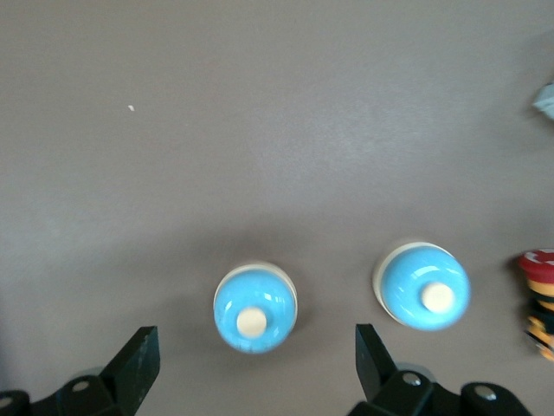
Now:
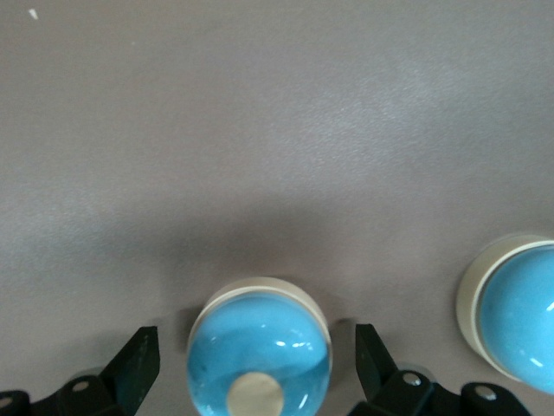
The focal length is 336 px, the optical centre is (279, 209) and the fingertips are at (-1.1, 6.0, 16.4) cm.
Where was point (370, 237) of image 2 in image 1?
[322, 239]
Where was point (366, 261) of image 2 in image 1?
[320, 253]
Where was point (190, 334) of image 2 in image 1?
[214, 295]
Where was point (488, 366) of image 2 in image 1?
[390, 317]
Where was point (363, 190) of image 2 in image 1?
[318, 211]
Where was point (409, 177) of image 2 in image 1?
[345, 204]
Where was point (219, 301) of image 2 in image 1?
[232, 274]
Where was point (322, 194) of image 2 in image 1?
[294, 214]
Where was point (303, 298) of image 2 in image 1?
[281, 273]
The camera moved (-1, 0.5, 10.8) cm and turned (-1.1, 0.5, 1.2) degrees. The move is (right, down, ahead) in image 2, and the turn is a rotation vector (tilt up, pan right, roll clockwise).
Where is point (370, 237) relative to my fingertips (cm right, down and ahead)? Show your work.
Match in image 1: (322, 239)
Lens distortion: small
Corrected for the turn = (322, 239) rotated by (1.1, -0.5, -1.2) degrees = (320, 232)
Disparity in x = 320 − 370 = -50 px
Pixels from centre = 320 − 279 = 41 px
Depth = (focal length × move right − pixels from centre × move ahead) / disparity = (336 × (-1) − 41 × 10.8) / (-50) = (-336 − 442.8) / (-50) = -778.8 / (-50) = 15.6 cm
Right of the camera = (x − centre x) × depth / focal length = (370 − 279) × 15.6 / 336 = 4.2 cm
Down from the camera = (y − centre y) × depth / focal length = (237 − 209) × 15.6 / 336 = 1.3 cm
From the fingertips = (right, down, depth) − fingertips = (4.2, 1.3, 15.6) − (-1.1, 6.0, 16.4) = (5.3, -4.7, -0.8) cm
Between the fingers? no
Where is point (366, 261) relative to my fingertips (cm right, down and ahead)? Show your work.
Match in image 1: (320, 253)
Lens distortion: small
Corrected for the turn = (320, 253) rotated by (1.1, -0.5, -1.2) degrees = (318, 246)
Disparity in x = 318 − 366 = -48 px
Pixels from centre = 318 − 279 = 39 px
Depth = (focal length × move right − pixels from centre × move ahead) / disparity = (336 × (-1) − 39 × 10.8) / (-48) = (-336 − 421.2) / (-48) = -757.2 / (-48) = 15.8 cm
Right of the camera = (x − centre x) × depth / focal length = (366 − 279) × 15.8 / 336 = 4.1 cm
Down from the camera = (y − centre y) × depth / focal length = (261 − 209) × 15.8 / 336 = 2.4 cm
From the fingertips = (right, down, depth) − fingertips = (4.1, 2.4, 15.8) − (-1.1, 6.0, 16.4) = (5.2, -3.6, -0.6) cm
Between the fingers? no
